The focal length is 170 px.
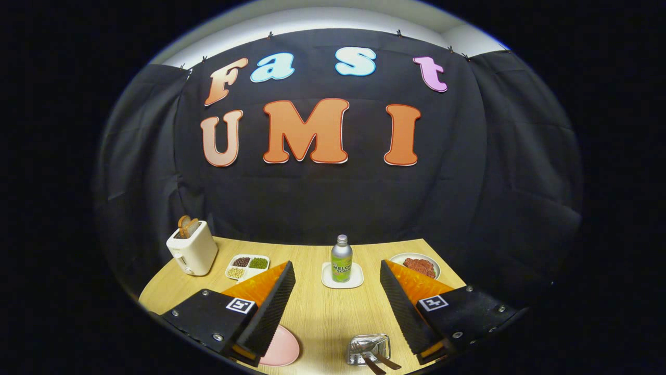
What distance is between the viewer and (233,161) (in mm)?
711

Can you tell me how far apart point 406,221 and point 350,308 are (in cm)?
55.0

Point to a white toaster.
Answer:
(191, 249)

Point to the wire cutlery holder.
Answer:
(369, 349)

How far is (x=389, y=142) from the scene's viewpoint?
667 mm

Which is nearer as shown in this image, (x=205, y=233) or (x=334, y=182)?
(x=205, y=233)

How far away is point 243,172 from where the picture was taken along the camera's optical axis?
2.392ft

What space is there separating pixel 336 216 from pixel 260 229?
418 mm

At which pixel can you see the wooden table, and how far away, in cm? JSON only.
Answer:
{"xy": [317, 317], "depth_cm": 33.0}

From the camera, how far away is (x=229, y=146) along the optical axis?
687mm

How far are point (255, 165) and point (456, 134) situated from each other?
0.969 m

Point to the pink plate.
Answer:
(283,350)

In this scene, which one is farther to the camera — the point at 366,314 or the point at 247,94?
the point at 247,94

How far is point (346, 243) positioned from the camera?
44.0cm

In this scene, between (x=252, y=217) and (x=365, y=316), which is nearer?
(x=365, y=316)

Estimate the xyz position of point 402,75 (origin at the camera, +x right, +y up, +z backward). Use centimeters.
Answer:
(30.5, 63.4, -55.8)

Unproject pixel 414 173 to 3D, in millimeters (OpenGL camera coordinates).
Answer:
(347, 111, -704)

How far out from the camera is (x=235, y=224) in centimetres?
82.8

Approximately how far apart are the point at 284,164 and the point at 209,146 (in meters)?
0.468

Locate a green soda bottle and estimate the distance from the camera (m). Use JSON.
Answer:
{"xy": [341, 259], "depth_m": 0.429}

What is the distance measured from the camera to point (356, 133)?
66.1 cm

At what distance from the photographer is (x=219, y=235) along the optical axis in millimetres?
882
